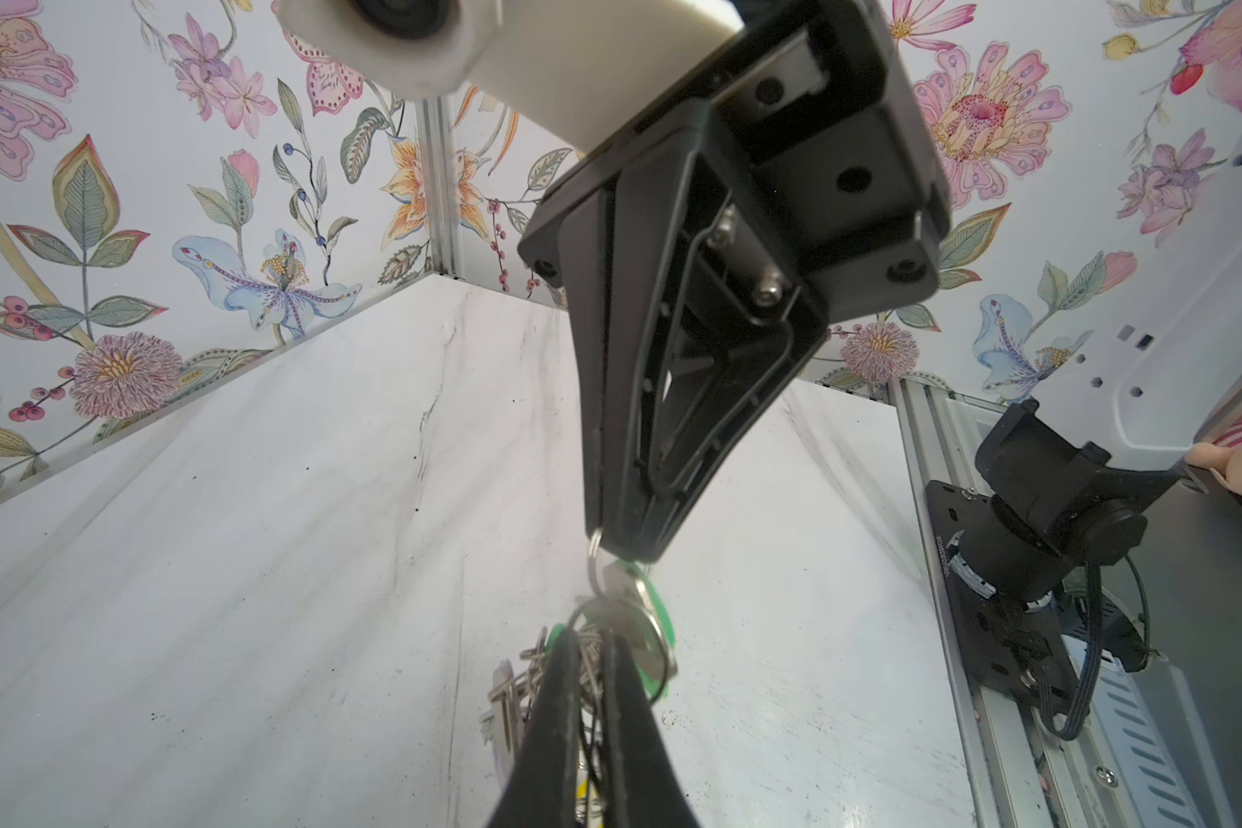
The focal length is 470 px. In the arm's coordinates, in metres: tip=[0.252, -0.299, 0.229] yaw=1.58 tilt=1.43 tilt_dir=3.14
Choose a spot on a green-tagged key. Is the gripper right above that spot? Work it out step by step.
Green-tagged key: pixel (651, 645)
Where the gripper would land: below the image
Error right in the image ≈ 0.013 m
Error up in the image ≈ 0.003 m
Image right, in the arm's axes = (cos(yaw), sin(yaw)) = (cos(1.58), sin(1.58)) = (-0.009, 1.000)
Image up, in the arm's axes = (-sin(yaw), cos(yaw)) = (-1.000, -0.009)
Move = error right · image right + error up · image up = 0.013 · (-0.009, 1.000) + 0.003 · (-1.000, -0.009) = (-0.003, 0.013) m
Goal = tip + move = (0.252, -0.299) + (-0.003, 0.013) = (0.249, -0.286) m
Distance to move = √((-0.003)² + 0.013²) = 0.013 m
Lined up (within 0.02 m)? 0.013 < 0.02, so yes
